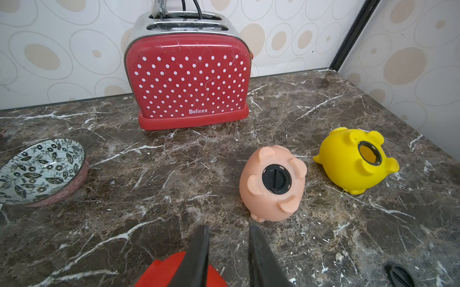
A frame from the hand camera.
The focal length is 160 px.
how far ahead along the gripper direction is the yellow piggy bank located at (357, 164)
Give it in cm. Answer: 17 cm
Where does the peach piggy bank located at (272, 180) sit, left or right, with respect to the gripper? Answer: right
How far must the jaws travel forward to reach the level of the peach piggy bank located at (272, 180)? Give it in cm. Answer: 13 cm
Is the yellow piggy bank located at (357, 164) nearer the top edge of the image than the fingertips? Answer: yes
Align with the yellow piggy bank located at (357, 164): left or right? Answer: right
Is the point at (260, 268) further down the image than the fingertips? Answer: yes
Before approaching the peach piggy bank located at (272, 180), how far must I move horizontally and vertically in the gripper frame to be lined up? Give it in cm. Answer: right: 7 cm, down: 7 cm
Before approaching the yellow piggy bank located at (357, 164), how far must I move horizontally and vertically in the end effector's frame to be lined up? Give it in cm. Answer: right: 22 cm, down: 7 cm
